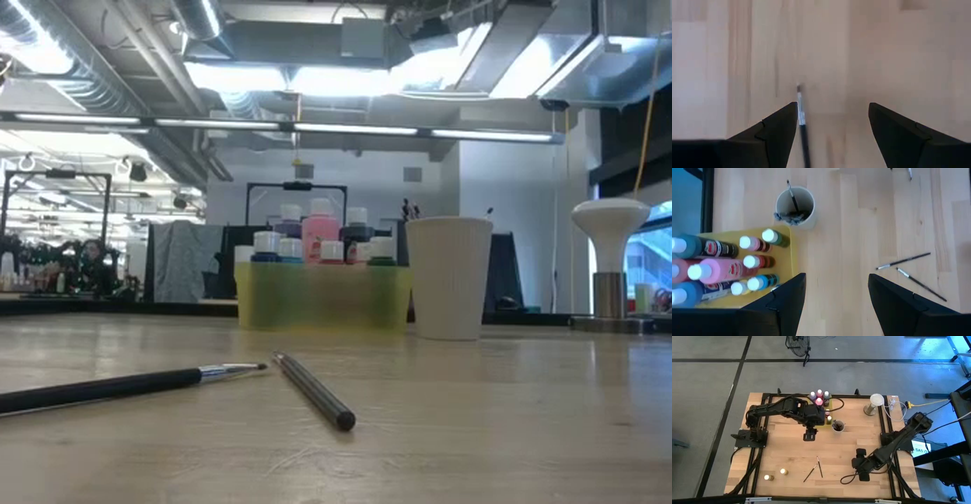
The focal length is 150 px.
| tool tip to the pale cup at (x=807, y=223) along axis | 24.4 cm |
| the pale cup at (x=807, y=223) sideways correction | left: 4.5 cm |
